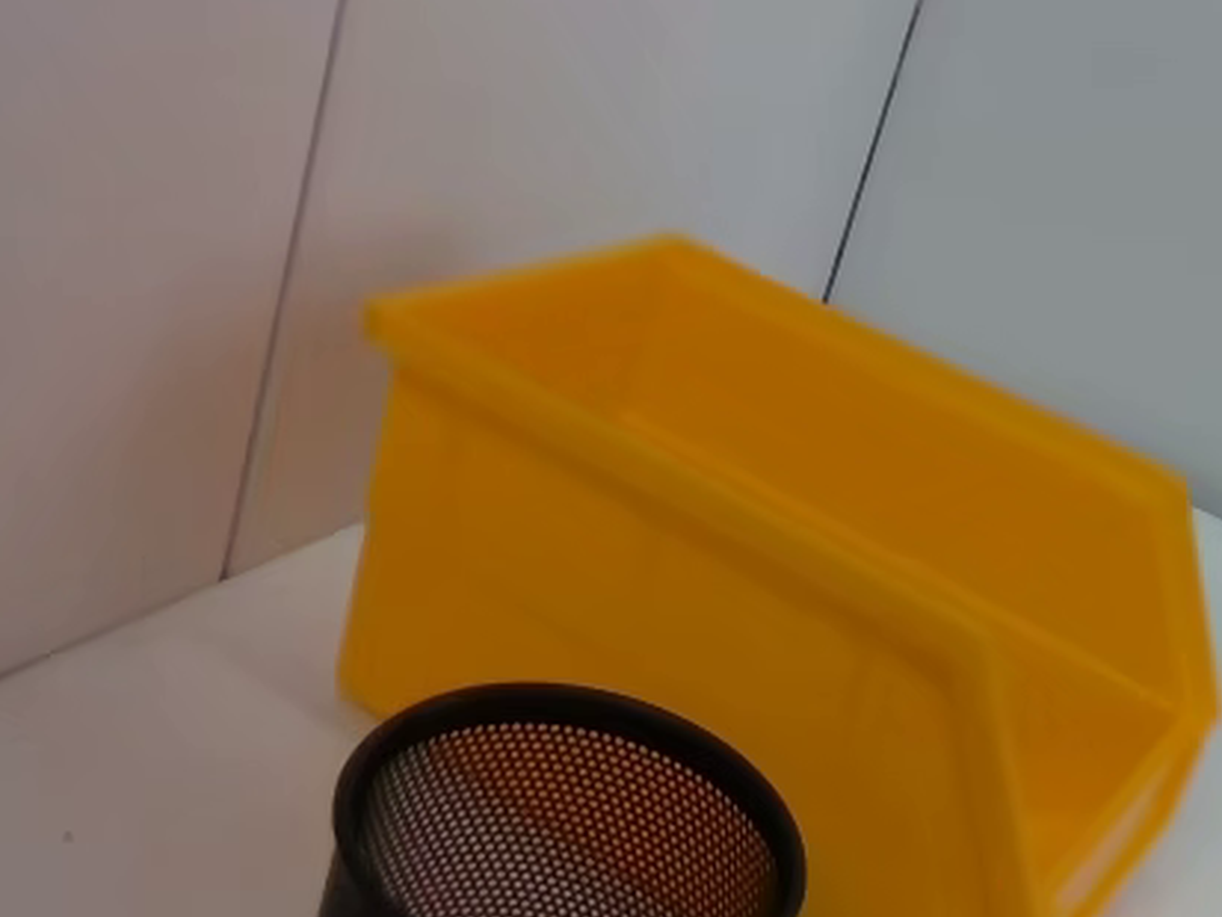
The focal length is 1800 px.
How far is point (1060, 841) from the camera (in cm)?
51.8
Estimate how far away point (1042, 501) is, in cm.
52.7
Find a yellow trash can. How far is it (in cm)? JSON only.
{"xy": [676, 486], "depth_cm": 42.1}
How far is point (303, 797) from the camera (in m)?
0.462
